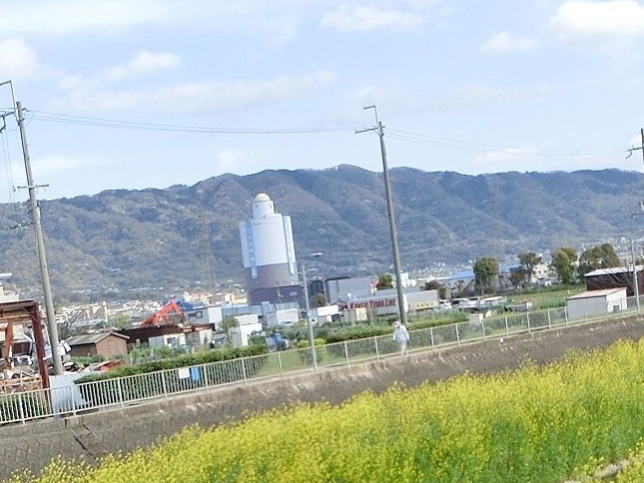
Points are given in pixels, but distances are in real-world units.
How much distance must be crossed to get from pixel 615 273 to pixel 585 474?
54.6m

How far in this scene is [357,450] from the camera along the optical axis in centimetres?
1723

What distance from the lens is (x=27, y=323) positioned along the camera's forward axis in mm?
30497

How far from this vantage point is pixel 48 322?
2769 cm

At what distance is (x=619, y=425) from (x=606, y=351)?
7072 mm

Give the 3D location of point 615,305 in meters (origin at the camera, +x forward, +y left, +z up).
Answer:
(44.61, -11.06, -2.46)

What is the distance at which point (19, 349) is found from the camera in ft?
192

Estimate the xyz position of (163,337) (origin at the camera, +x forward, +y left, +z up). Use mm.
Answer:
(56444, 7560, -4632)

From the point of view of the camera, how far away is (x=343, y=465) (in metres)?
16.6

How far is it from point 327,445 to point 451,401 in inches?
148

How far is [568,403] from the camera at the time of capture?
20.9 metres

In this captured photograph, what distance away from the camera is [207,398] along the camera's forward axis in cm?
2447

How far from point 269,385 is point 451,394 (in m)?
6.01

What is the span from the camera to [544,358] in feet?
108

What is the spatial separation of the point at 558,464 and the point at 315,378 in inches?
344

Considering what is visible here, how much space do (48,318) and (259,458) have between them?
1209cm

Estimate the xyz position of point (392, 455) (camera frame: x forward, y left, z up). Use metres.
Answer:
(17.48, -1.06, -3.20)

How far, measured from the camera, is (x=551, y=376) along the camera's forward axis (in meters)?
22.6
